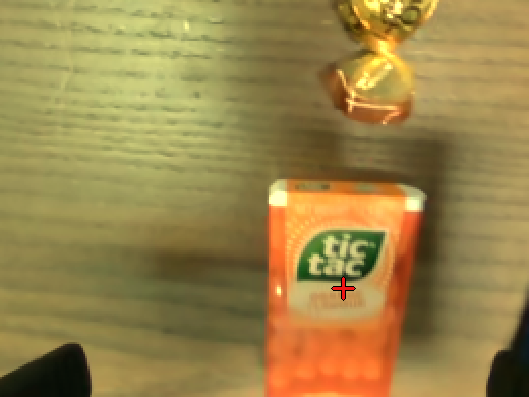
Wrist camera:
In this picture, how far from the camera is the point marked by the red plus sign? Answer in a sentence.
The camera sees the point marked by the red plus sign at a depth of 10.4 cm.
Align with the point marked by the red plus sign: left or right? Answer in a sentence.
In the photo, the point marked by the red plus sign is found to the right of the gripper.
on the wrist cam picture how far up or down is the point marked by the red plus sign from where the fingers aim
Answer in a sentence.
The vertical component of the point marked by the red plus sign's offset from the gripper axis, in the wrist image, is 1.4 cm up.
